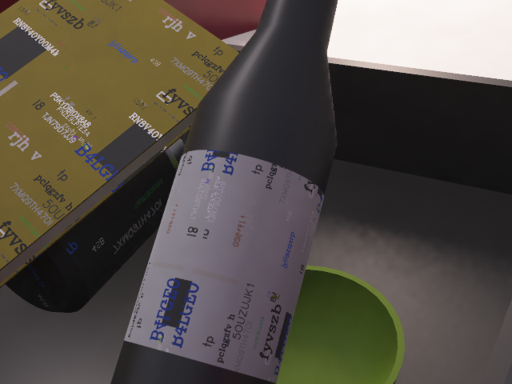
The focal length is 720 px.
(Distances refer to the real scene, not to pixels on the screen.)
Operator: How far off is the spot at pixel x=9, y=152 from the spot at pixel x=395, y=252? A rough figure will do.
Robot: 213 mm.
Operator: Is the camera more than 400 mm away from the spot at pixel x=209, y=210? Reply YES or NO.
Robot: NO.
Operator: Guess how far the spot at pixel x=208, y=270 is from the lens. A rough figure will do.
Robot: 253 mm.
